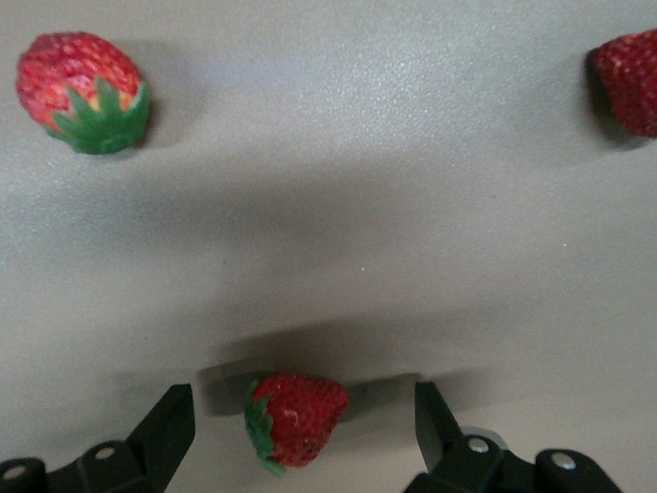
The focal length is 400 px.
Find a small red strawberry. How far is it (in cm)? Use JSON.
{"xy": [626, 61], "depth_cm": 11.1}
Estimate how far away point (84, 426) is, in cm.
15.6
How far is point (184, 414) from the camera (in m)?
0.14
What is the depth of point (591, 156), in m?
0.13
